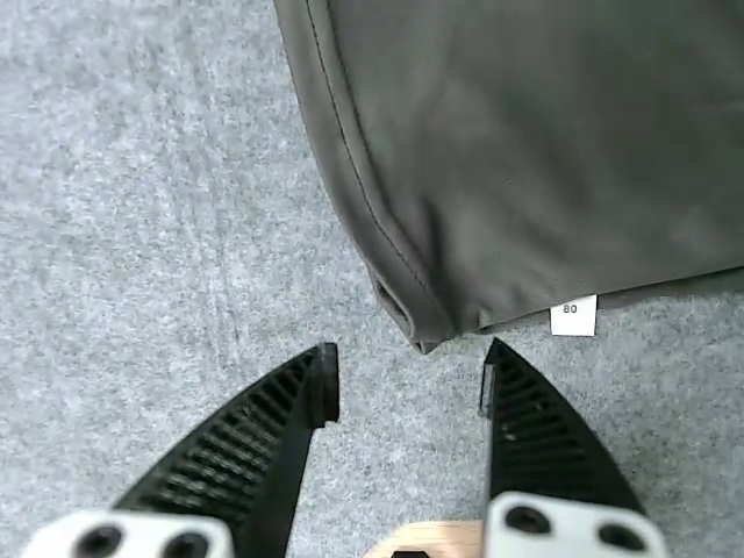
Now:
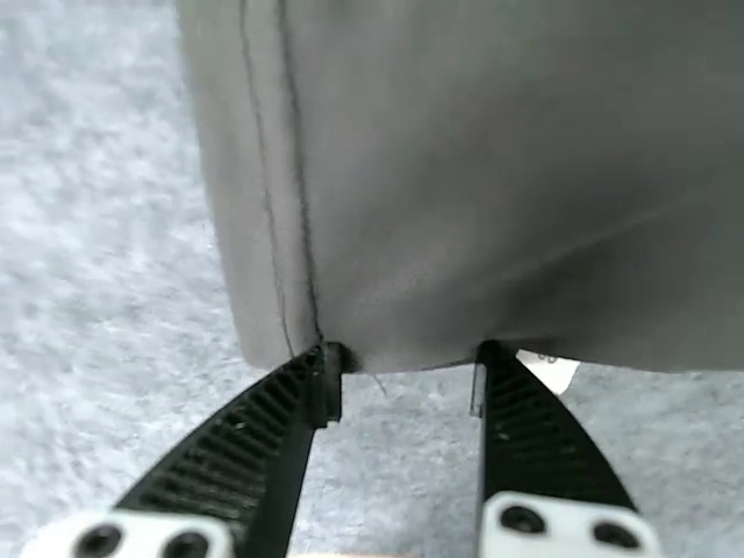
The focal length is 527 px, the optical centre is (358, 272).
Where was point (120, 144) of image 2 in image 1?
[287, 226]
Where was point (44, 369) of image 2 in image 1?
[243, 378]
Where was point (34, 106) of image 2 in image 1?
[246, 213]
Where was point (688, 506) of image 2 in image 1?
[733, 452]
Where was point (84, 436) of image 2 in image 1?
hidden
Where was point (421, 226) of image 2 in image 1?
[457, 244]
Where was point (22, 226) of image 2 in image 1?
[237, 281]
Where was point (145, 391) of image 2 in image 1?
hidden
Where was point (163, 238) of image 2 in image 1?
[311, 277]
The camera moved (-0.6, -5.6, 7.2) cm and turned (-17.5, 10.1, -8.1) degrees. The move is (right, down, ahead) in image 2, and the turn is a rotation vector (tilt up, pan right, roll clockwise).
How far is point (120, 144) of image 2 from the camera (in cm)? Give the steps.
Same point in image 1: (287, 226)
Lens distortion: small
Without the rotation = (287, 226) rotated by (17.5, -10.1, 8.1) degrees = (199, 30)
Parallax in y = 30 - 144 = -114 px
Pixels from centre = 30 - 272 = -242 px
Depth = (focal length · move down - pixels from centre · move ahead) / parallax = (527 · (-5.6) - (-242) · 7.2) / (-114) = (-2951.2 - (-1742.4)) / (-114) = -1208.8 / (-114) = 10.6 cm
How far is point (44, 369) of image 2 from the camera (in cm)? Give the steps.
Same point in image 1: (243, 378)
Lens distortion: small
Without the rotation = (243, 378) rotated by (17.5, -10.1, 8.1) degrees = (139, 192)
Parallax in y = 192 - 369 = -177 px
Pixels from centre = 192 - 272 = -80 px
Depth = (focal length · move down - pixels from centre · move ahead) / parallax = (527 · (-5.6) - (-80) · 7.2) / (-177) = (-2951.2 - (-576)) / (-177) = -2375.2 / (-177) = 13.4 cm
